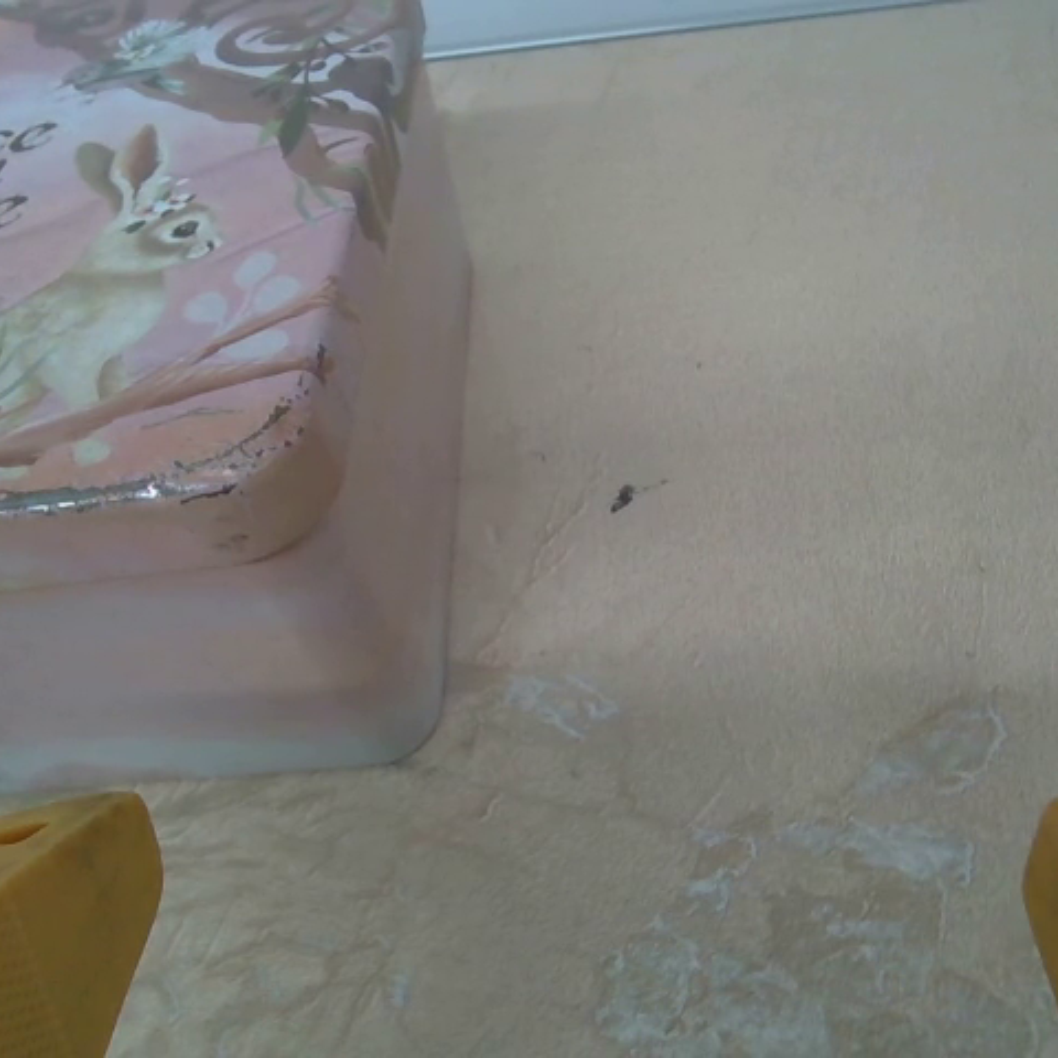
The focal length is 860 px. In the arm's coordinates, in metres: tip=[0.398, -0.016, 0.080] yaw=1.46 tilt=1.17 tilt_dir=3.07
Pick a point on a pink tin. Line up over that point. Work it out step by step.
Pink tin: at (175, 254)
Spot straight below the gripper: (638, 995)
Gap right in the image ≈ -0.064 m
Gap up in the image ≈ 0.087 m
Image right, in the arm's axes = (cos(yaw), sin(yaw)) = (cos(1.46), sin(1.46)) = (0.111, 0.994)
Image up, in the arm's axes = (-sin(yaw), cos(yaw)) = (-0.994, 0.111)
Move = gap right · image right + gap up · image up = -0.064 · (0.111, 0.994) + 0.087 · (-0.994, 0.111) = (-0.094, -0.054) m
Target = tip + move = (0.398, -0.016) + (-0.094, -0.054) = (0.304, -0.070) m
Distance to move = √((-0.094)² + (-0.054)²) = 0.108 m
Lined up before the move (within 0.02 m)? 0.108 ≥ 0.02, so no
